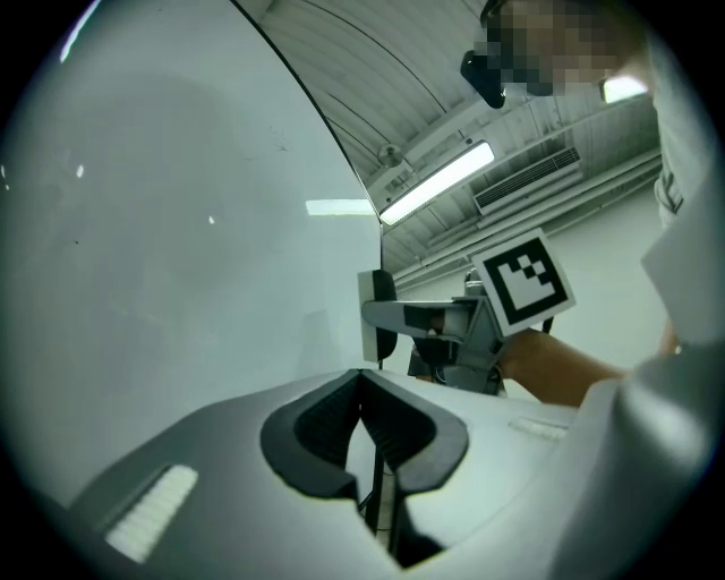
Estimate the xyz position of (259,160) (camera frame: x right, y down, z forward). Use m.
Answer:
(-0.122, -0.154, 0.158)

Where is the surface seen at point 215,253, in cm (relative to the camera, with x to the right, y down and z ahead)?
(-12.3, -3.0, 11.7)

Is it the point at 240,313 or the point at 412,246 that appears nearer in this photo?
the point at 240,313

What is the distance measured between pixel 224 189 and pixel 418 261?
2.094 meters

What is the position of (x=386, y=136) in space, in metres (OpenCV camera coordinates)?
(0.196, -1.214, 1.088)

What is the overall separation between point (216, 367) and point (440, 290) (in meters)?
2.422

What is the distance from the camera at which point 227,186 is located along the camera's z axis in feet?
0.407

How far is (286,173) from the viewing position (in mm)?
198

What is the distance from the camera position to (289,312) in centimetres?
18.8

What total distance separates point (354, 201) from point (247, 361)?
402 mm

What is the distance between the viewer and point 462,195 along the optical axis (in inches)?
58.54

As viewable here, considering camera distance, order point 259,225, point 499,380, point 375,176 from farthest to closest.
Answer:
point 375,176 > point 259,225 > point 499,380

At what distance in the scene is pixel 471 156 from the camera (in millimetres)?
914

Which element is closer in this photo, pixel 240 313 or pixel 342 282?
pixel 240 313

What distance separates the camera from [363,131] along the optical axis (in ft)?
3.507

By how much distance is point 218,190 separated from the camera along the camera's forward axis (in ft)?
0.381

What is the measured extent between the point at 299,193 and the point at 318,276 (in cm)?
12.8

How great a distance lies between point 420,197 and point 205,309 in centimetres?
152.8

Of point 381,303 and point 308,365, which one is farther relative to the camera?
point 308,365

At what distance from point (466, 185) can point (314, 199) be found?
1.801m

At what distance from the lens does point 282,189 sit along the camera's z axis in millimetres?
192

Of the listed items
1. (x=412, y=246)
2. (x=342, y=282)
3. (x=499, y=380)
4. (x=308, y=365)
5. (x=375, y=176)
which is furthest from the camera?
(x=412, y=246)

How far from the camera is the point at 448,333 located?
0.446 ft
